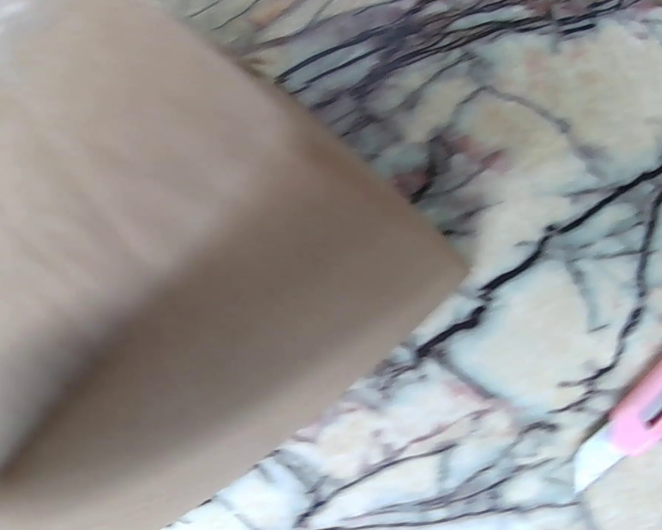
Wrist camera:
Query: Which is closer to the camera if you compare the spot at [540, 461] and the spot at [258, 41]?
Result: the spot at [540, 461]
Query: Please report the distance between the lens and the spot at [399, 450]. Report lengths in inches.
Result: approximately 8.0 in
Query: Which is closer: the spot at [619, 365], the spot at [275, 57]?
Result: the spot at [619, 365]
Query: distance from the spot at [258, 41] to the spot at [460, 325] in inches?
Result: approximately 7.1 in
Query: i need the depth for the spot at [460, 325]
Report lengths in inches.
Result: approximately 7.9 in
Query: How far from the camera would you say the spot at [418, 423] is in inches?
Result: approximately 8.0 in
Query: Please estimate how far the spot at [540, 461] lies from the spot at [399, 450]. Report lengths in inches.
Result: approximately 2.5 in
